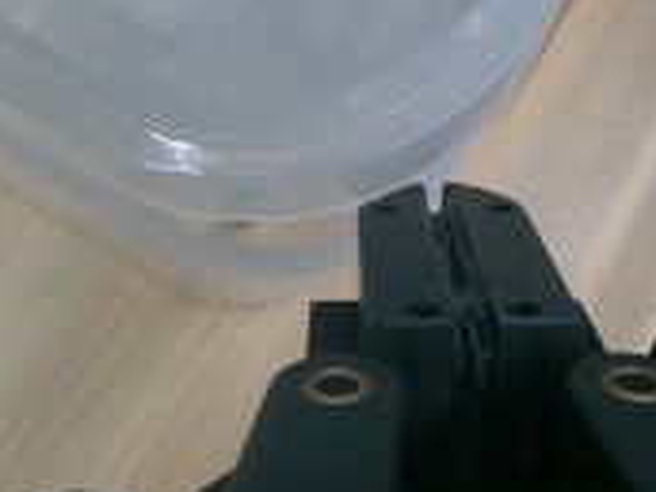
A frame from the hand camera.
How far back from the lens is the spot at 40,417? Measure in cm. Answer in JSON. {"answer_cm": 22.0}
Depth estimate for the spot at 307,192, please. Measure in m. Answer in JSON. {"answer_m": 0.239}
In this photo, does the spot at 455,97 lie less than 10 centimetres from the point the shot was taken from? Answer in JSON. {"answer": false}
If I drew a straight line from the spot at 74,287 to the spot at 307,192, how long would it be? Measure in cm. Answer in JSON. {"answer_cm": 6.9}
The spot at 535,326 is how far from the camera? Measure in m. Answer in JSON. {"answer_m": 0.084}
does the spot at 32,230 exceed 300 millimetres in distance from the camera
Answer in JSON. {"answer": false}
